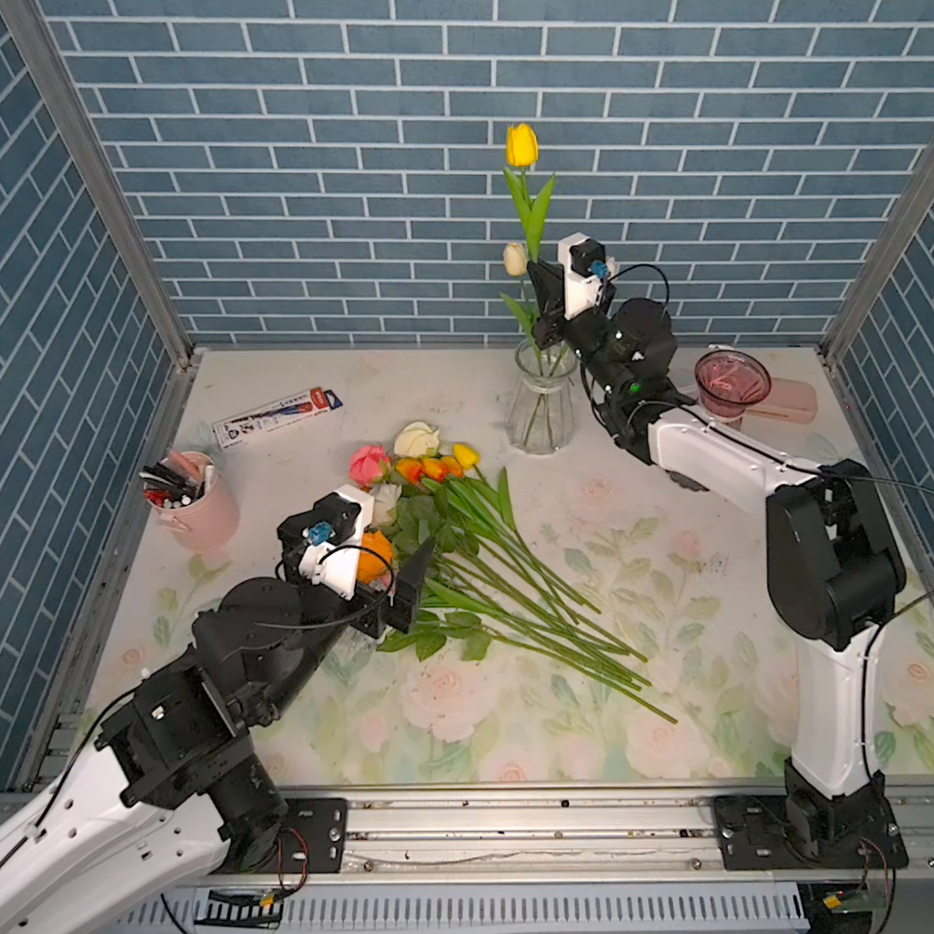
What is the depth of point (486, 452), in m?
1.092
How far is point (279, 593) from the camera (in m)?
0.498
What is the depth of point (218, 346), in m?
1.256
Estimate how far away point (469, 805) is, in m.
0.785
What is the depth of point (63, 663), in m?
0.923
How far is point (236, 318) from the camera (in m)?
1.232
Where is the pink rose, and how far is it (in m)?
(366, 464), 0.997 m
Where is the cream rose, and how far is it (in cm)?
(415, 434), 105.4 cm
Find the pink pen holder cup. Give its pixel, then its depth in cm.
(191, 497), 89.6 cm
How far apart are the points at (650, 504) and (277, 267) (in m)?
0.710
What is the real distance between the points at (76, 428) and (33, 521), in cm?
14.9
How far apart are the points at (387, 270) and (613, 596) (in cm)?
62.7
